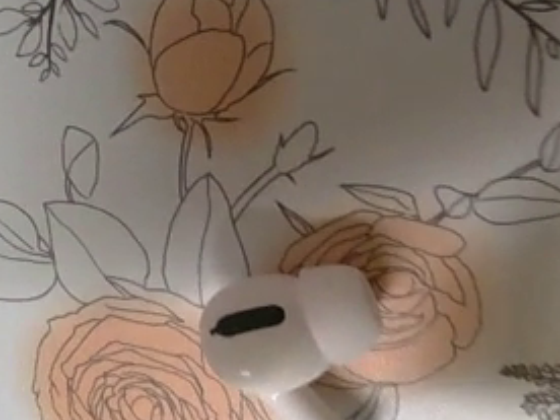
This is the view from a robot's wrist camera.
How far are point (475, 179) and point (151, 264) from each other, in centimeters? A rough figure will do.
Going straight from point (475, 179) to point (151, 264) covers 5 centimeters.

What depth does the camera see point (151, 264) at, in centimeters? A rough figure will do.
From the viewpoint of this photo, point (151, 264) is 11 centimeters away.

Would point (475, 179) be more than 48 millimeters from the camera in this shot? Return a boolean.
true

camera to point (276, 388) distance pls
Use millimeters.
Point (276, 388) is at a depth of 104 millimeters.

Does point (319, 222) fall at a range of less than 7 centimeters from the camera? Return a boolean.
false

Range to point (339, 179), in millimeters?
The distance from the camera to point (339, 179) is 102 millimeters.

